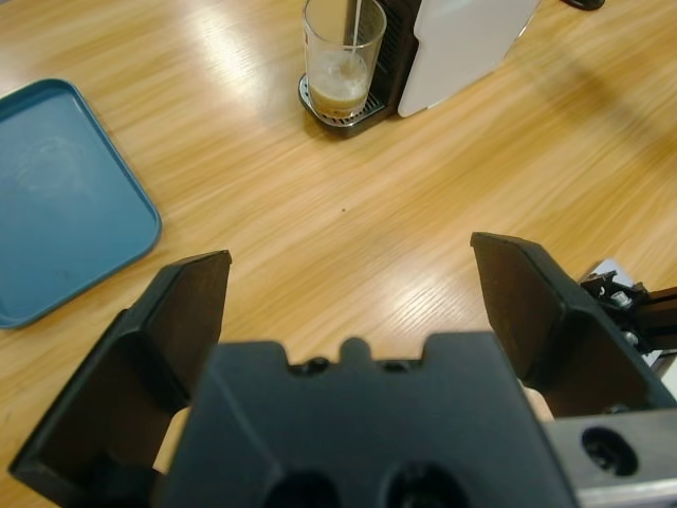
By my estimate, the coffee at [339, 90] is 30.3cm from the camera.
The range from the camera to the spot at [139, 416] is 7.5cm.
Seen from the camera, the spot at [160, 141] lies at a depth of 33.4cm.
The spot at [449, 330] has a depth from the camera of 31.9cm.
The spot at [663, 238] and the spot at [449, 330] are 31.8cm apart.
